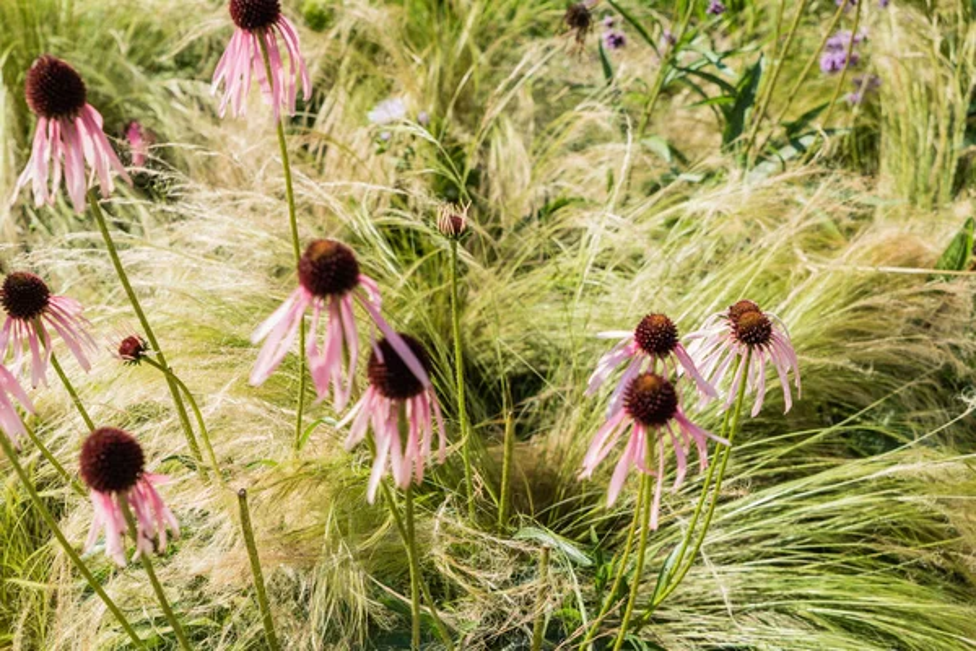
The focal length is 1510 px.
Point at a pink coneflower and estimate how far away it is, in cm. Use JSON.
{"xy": [340, 327], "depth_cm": 60.8}
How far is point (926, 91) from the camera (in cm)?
142.6
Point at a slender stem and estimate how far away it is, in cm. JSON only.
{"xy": [293, 240], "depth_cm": 80.8}
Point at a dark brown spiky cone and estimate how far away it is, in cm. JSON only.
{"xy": [111, 461], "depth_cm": 64.3}
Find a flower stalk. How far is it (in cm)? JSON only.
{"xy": [147, 327], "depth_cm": 79.6}
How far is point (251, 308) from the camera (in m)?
1.111
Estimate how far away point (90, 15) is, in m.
1.639
